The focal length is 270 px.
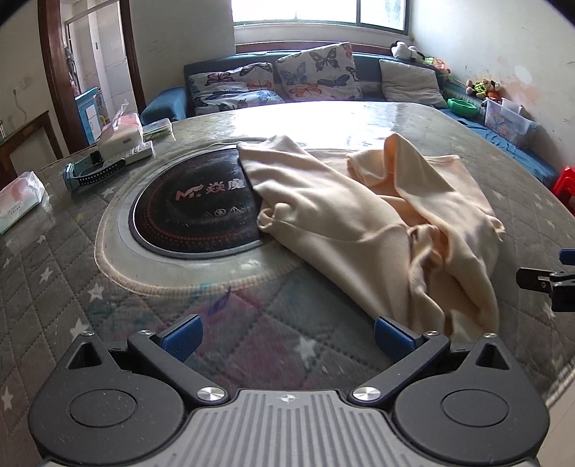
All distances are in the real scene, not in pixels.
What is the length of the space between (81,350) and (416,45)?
3550 millimetres

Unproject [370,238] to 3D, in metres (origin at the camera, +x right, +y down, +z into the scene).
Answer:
(0.063, -0.009, 0.197)

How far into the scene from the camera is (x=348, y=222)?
214mm

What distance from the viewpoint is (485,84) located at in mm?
1465

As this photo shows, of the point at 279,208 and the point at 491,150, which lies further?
the point at 491,150

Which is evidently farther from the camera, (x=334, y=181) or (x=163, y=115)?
(x=163, y=115)

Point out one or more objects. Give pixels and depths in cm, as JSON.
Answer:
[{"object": "white box", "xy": [122, 144], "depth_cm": 37.5}, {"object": "black cooktop", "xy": [194, 212], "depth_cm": 27.4}, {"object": "round quilted table", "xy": [108, 287], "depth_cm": 20.1}, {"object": "blue sofa", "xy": [363, 72], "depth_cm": 177.6}, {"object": "cream-coloured garment", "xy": [363, 216], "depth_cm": 21.6}, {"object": "blue strap", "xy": [90, 172], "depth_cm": 35.0}]

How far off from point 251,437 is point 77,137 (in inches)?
105.93

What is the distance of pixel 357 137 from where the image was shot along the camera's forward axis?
407mm

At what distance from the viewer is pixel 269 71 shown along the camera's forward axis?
5.276 feet

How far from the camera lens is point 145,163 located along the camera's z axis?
0.368m

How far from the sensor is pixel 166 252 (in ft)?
0.762

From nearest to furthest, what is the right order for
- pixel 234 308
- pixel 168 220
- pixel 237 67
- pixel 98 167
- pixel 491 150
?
pixel 234 308 → pixel 168 220 → pixel 98 167 → pixel 491 150 → pixel 237 67

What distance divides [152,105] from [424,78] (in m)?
2.141

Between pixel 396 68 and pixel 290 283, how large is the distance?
2365 mm

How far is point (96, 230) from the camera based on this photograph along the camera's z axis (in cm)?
26.0

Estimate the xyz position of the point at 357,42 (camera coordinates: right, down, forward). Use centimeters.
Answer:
(74.8, -223.1, 215.4)

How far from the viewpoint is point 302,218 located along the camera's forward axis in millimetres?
226
